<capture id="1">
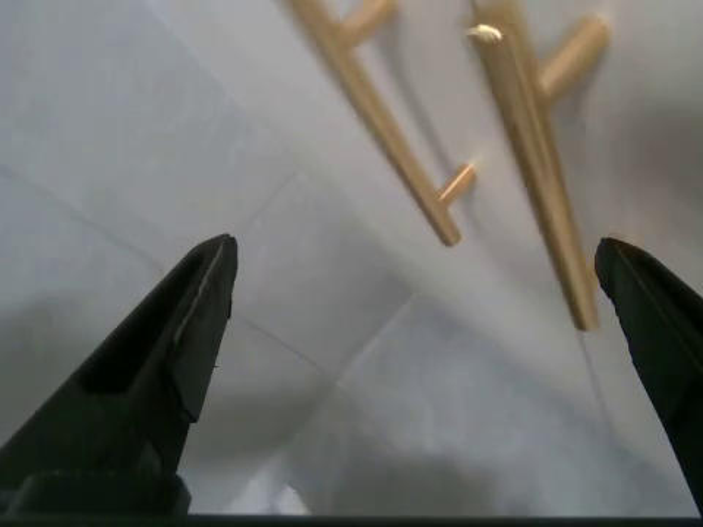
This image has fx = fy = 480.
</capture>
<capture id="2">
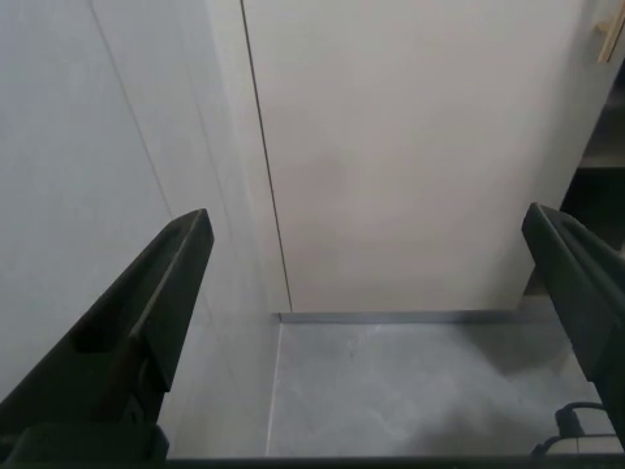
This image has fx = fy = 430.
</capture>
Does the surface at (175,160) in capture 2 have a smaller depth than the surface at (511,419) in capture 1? yes
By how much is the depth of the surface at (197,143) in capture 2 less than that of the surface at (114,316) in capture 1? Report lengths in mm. 267 millimeters
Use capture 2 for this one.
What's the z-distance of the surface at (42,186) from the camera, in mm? approximately 175 millimeters
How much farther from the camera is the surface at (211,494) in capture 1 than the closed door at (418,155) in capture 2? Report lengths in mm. 366 millimeters
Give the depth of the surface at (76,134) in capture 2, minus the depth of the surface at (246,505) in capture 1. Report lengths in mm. -716 millimeters
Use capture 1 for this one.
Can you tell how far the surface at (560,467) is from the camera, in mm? approximately 662 millimeters
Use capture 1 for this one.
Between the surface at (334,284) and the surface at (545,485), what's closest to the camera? the surface at (545,485)
